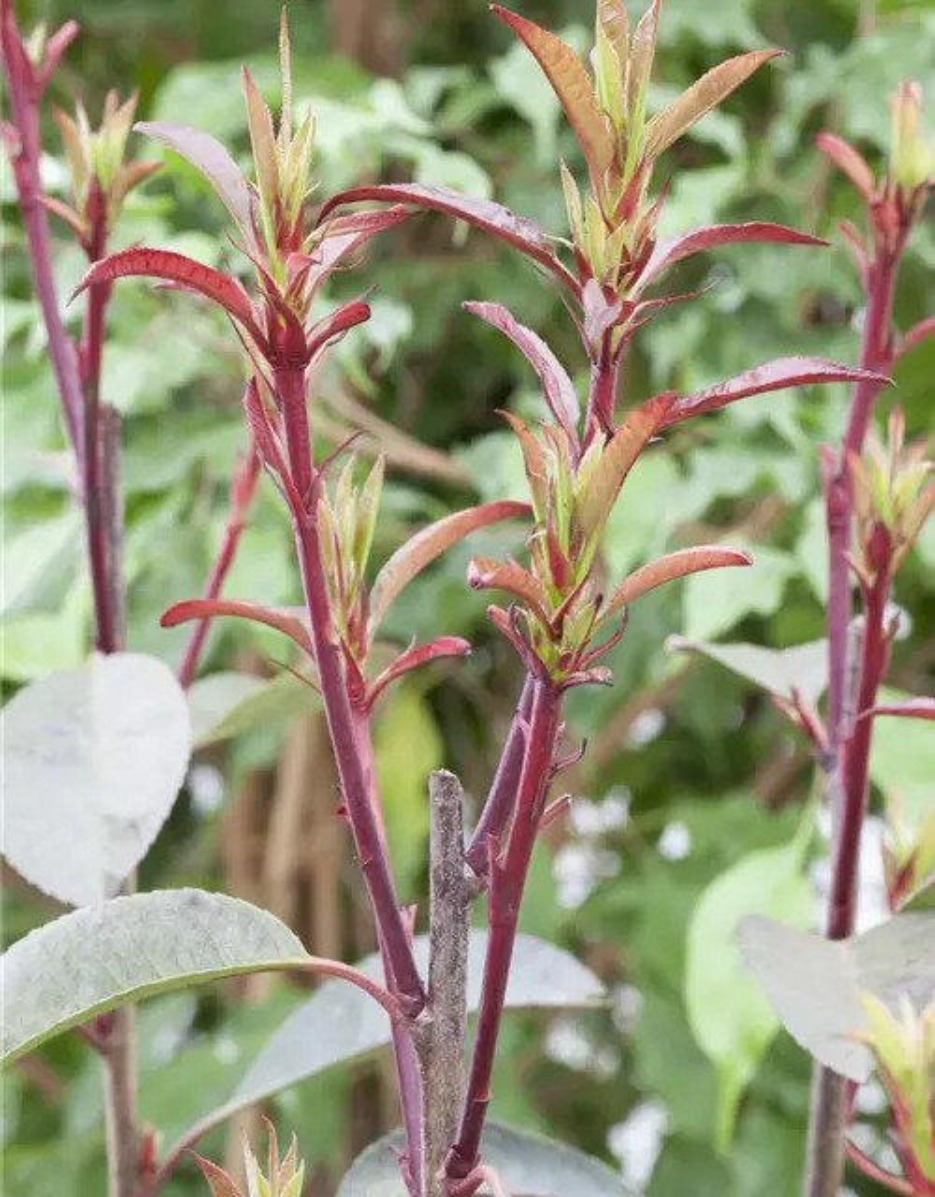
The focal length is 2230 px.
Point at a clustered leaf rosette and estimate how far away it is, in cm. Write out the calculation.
Position in the image: (352, 580)
Edges: (165, 625), (528, 505)
Size in pixels = √((528 - 165)² + (625 - 505)²) = 382 px
Actual size ≈ 6.7 cm
Distance from the camera = focal length × actual size / size in pixels = 2230 × 6.7 / 382 = 39.1 cm
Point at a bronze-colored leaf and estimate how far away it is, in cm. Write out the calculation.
Position in the image: (702, 100)
Edges: (646, 144), (784, 51)
Size in pixels = √((784 - 646)² + (144 - 51)²) = 166 px
Actual size ≈ 2.8 cm
Distance from the camera = focal length × actual size / size in pixels = 2230 × 2.8 / 166 = 37.6 cm
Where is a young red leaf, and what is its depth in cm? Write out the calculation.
Position in the image: (468, 214)
Edges: (339, 191), (576, 279)
Size in pixels = √((576 - 339)² + (279 - 191)²) = 253 px
Actual size ≈ 4.2 cm
Distance from the camera = focal length × actual size / size in pixels = 2230 × 4.2 / 253 = 37.0 cm
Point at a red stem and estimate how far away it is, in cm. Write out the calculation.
Position in the image: (341, 715)
Edges: (279, 378), (408, 1012)
Size in pixels = √((408 - 279)² + (1012 - 378)²) = 647 px
Actual size ≈ 10.7 cm
Distance from the camera = focal length × actual size / size in pixels = 2230 × 10.7 / 647 = 36.9 cm
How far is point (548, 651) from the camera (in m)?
0.347
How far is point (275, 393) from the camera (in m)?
0.355
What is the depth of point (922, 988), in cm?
40.3
